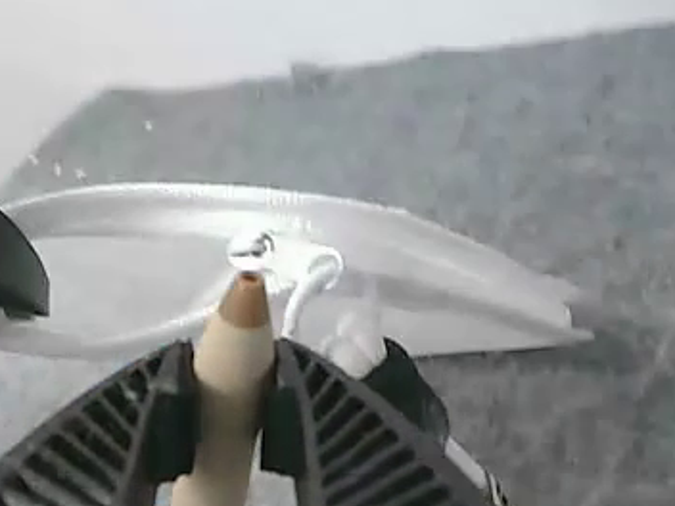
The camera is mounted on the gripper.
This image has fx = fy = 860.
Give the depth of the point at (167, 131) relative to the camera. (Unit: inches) 24.2 inches
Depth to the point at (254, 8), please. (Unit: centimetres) 55.4 centimetres
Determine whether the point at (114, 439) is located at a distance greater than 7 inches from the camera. no
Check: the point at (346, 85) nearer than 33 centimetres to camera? no
